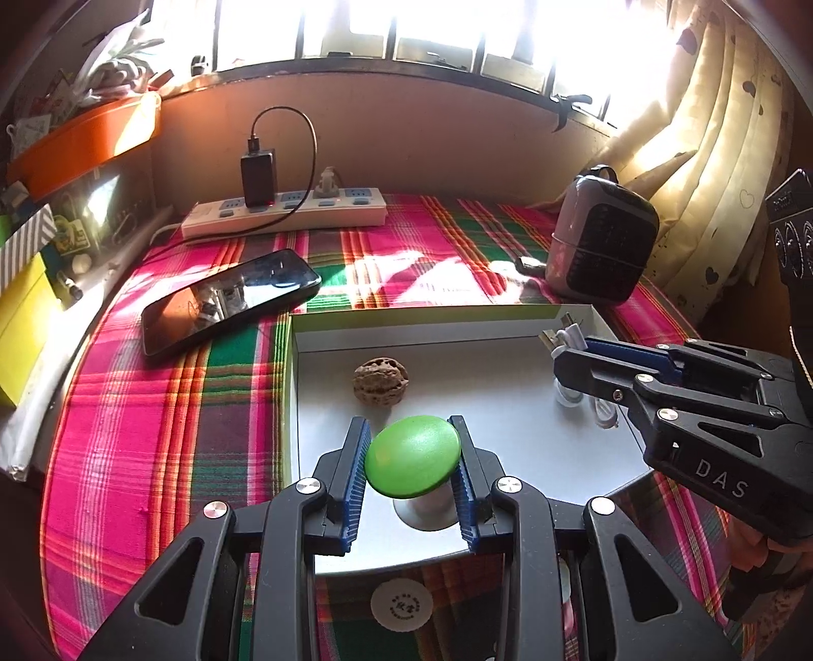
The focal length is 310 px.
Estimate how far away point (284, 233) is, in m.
0.32
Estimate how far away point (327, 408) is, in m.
0.18
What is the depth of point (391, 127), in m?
0.40
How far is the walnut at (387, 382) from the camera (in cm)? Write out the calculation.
Actual size ≈ 3.2 cm
Endpoints: (352, 384), (408, 381)
Apparent size = √((408 − 352)² + (384 − 381)²) = 56 px
Depth = focal length × actual size ÷ apparent size = 310 × 3.2 ÷ 56 = 17.7 cm
